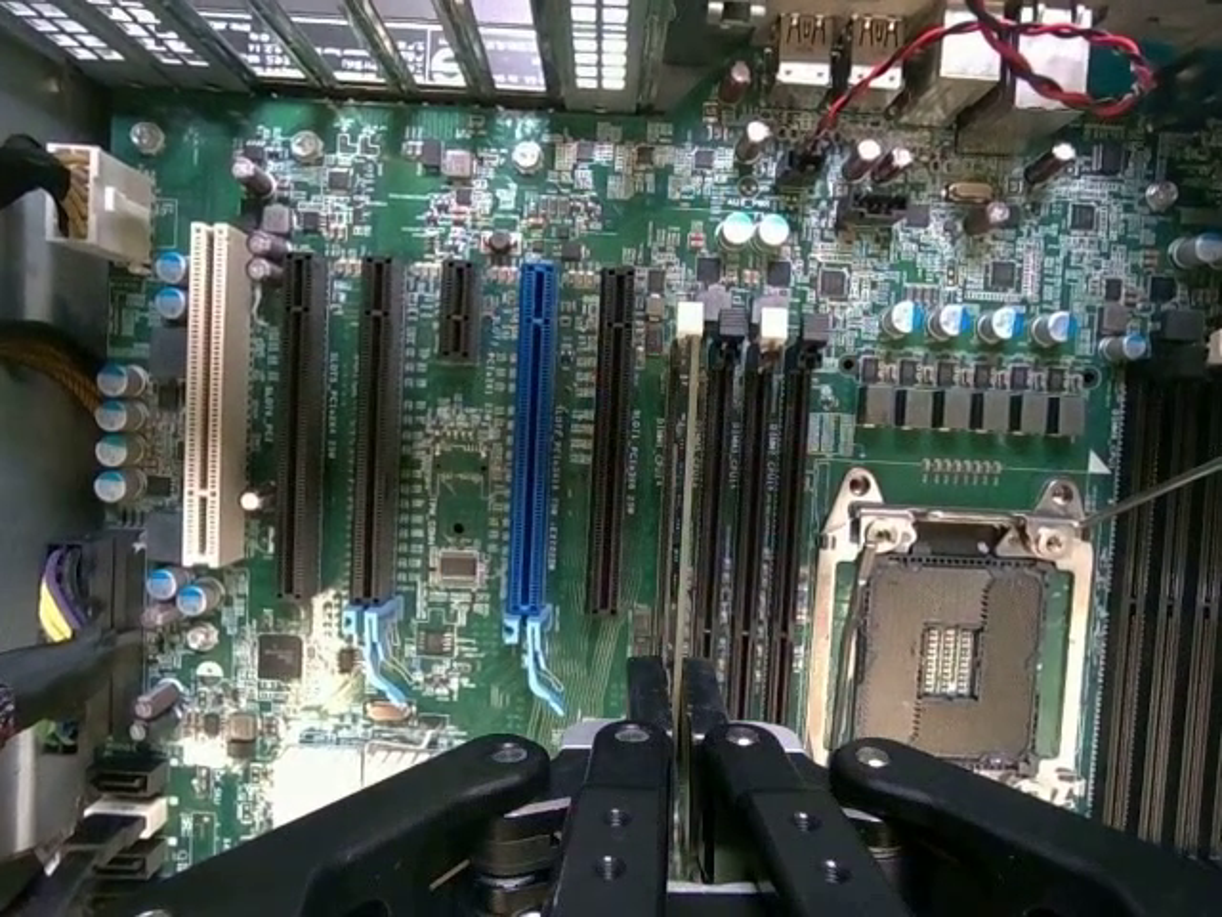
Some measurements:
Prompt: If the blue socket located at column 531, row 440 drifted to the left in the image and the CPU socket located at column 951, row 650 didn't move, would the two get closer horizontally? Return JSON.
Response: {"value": "no"}

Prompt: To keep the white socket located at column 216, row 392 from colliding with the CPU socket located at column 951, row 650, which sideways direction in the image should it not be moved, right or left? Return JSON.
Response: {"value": "right"}

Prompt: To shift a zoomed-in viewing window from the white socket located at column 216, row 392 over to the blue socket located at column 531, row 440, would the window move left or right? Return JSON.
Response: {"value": "right"}

